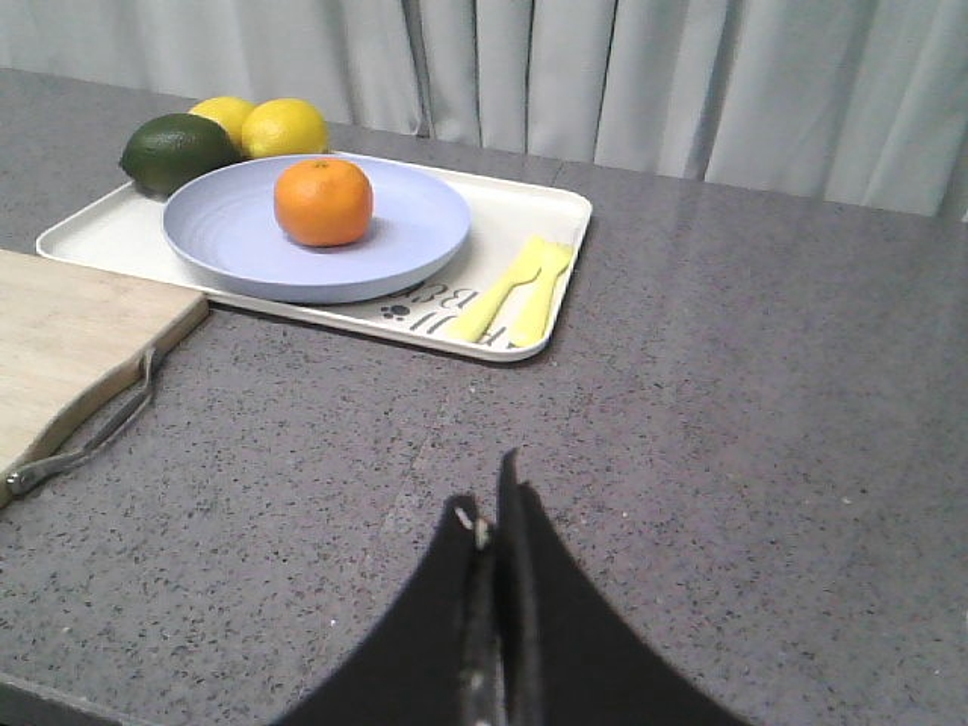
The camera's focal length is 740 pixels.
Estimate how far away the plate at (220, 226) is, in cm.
53.1
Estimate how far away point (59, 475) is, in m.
0.373
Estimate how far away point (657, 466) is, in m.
0.406
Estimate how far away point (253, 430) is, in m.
0.406
